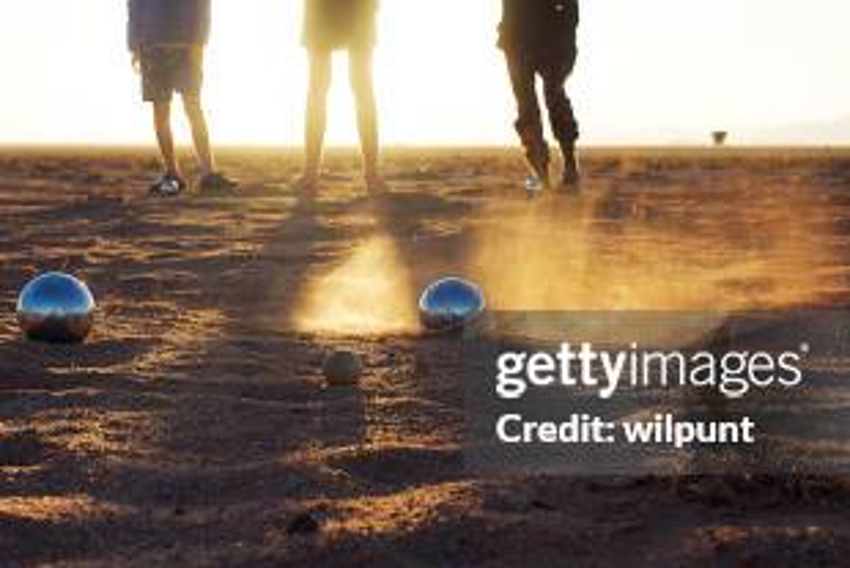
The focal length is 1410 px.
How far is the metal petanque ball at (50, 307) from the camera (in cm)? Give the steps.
Edges: (15, 307), (96, 307)
Real span ≈ 26.8 cm
Apparent span = 96 − 15 = 81 px
Distance = focal length × real span / apparent span = 1410 × 26.8 / 81 = 466.5 cm
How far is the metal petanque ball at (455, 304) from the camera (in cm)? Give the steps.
Edges: (417, 304), (485, 304)
Real span ≈ 24.1 cm
Apparent span = 485 − 417 = 68 px
Distance = focal length × real span / apparent span = 1410 × 24.1 / 68 = 499.7 cm
